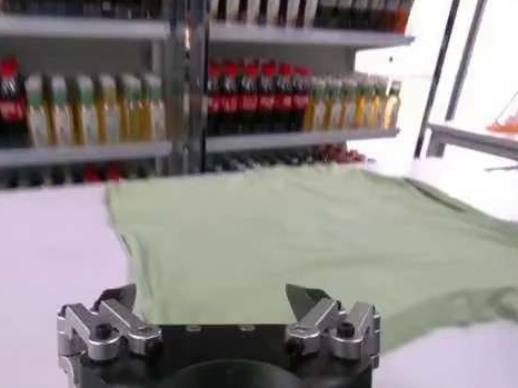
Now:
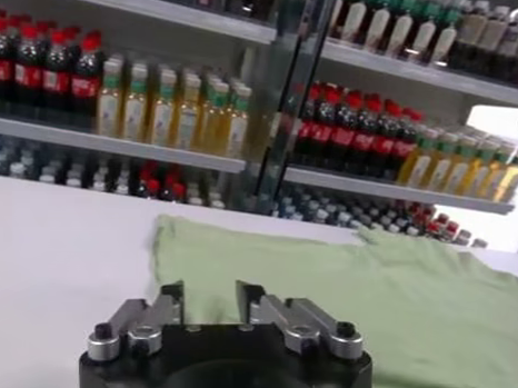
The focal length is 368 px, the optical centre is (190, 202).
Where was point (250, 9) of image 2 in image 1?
[141, 12]
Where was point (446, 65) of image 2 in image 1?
[317, 25]
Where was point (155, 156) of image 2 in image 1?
[92, 158]
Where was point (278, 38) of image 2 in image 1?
[172, 32]
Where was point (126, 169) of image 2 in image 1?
[69, 175]
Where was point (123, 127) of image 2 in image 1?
[56, 138]
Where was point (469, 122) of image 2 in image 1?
[355, 67]
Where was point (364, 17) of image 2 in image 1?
[240, 0]
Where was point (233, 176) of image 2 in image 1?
[167, 158]
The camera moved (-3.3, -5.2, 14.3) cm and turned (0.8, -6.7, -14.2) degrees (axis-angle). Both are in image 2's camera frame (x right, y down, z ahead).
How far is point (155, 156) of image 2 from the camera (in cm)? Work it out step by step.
Same point in image 1: (92, 158)
Lens distortion: small
With the camera's turn undone = (92, 158) rotated by (-0.8, 6.7, 14.2) degrees = (149, 147)
Disparity in y = 147 − 156 = -9 px, too small to triangulate
Estimated depth ≈ 102.8 cm
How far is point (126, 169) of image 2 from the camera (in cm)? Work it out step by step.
Same point in image 1: (69, 175)
Lens distortion: small
With the camera's turn undone = (69, 175) rotated by (-0.8, 6.7, 14.2) degrees = (124, 158)
Disparity in y = 158 − 169 = -11 px
Pixels from centre = 158 − 202 = -44 px
Depth = (focal length × move down − pixels from centre × move ahead) / disparity = (368 × (-5.2) − (-44) × 14.3) / (-11) = (-1913.6 − (-629.2)) / (-11) = -1284.4 / (-11) = 116.8 cm
